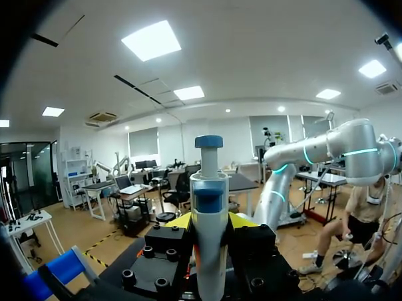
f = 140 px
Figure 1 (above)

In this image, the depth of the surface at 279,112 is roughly 14.6 feet.
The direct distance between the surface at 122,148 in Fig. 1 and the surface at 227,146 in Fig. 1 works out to 14.9 feet.
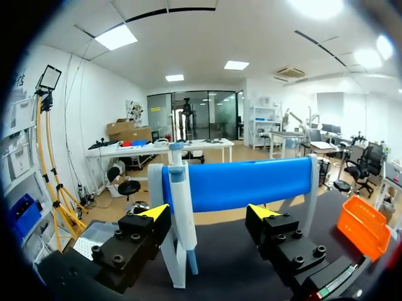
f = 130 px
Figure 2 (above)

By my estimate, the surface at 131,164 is 8.9 feet from the camera.
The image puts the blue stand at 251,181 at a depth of 0.6 feet.
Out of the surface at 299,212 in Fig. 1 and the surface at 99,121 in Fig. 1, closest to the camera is the surface at 299,212 in Fig. 1.
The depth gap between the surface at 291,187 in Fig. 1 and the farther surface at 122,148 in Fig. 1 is 6.9 feet.
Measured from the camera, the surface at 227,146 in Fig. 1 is 17.0 feet away.
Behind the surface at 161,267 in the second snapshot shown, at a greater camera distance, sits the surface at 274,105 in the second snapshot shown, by 12.8 feet.
